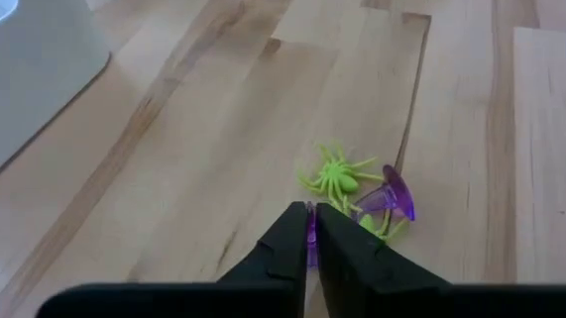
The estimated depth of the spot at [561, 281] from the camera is 4.2 inches.
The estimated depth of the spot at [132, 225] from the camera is 5.1 inches.
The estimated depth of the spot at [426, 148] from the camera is 5.5 inches.
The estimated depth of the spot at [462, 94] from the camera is 6.1 inches.
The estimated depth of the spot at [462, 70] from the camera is 6.4 inches.
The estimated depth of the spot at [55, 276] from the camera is 4.8 inches.
